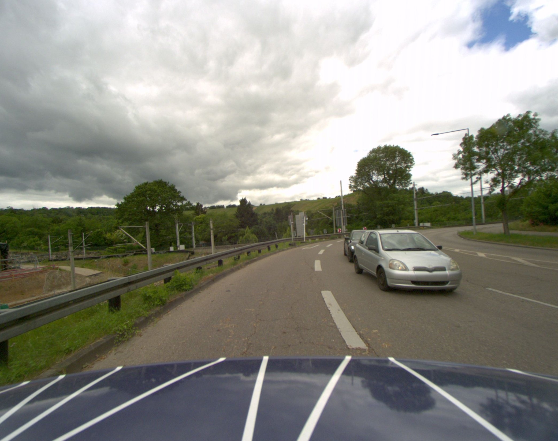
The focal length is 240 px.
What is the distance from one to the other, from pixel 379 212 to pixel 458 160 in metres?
51.6

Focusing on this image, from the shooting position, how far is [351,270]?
10.1 m

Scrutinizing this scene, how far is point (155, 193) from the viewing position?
6025 cm

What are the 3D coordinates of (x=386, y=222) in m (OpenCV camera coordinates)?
(32.51, 0.80, 76.40)

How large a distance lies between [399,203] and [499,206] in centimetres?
5268

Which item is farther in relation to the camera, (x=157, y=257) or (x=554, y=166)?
(x=157, y=257)

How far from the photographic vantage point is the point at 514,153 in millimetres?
17718

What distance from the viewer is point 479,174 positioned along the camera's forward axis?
872 inches

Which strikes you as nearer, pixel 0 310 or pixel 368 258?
pixel 368 258

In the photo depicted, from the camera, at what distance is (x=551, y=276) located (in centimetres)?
815

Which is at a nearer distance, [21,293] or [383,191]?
[21,293]

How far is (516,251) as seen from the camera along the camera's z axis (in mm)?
15209

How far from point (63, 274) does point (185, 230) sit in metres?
39.8

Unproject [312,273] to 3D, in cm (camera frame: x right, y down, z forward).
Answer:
(129, 212, 955)

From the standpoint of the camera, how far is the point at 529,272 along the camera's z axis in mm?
8894

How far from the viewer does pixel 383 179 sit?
72.2m

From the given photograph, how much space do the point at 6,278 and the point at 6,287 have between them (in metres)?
3.31

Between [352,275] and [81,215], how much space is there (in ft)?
307

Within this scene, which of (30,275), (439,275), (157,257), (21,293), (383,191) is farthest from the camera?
(383,191)

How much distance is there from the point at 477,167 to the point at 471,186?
3089 millimetres

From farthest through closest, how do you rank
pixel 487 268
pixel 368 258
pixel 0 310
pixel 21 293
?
1. pixel 21 293
2. pixel 0 310
3. pixel 487 268
4. pixel 368 258

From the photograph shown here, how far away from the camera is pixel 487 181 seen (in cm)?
2241

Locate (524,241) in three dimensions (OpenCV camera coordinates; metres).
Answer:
(16.68, 1.52, 17.57)
